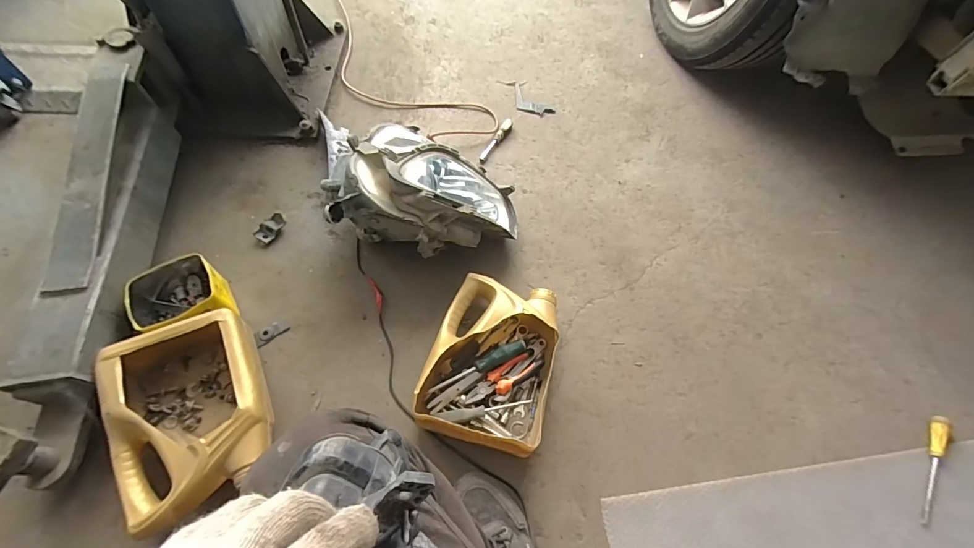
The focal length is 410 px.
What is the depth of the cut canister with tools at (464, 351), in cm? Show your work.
Edges: (494, 279), (459, 440)
True size across the view ≈ 29.1 cm
Apparent size = sqrt((494 - 459)^2 + (440 - 279)^2) = 165 px
Distance = focal length * true size / apparent size = 410 * 29.1 / 165 = 72.3 cm
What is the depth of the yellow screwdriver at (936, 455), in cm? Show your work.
Edges: (937, 415), (928, 525)
True size across the view ≈ 18.7 cm
Apparent size = sqrt((937 - 928)^2 + (525 - 415)^2) = 110 px
Distance = focal length * true size / apparent size = 410 * 18.7 / 110 = 69.7 cm
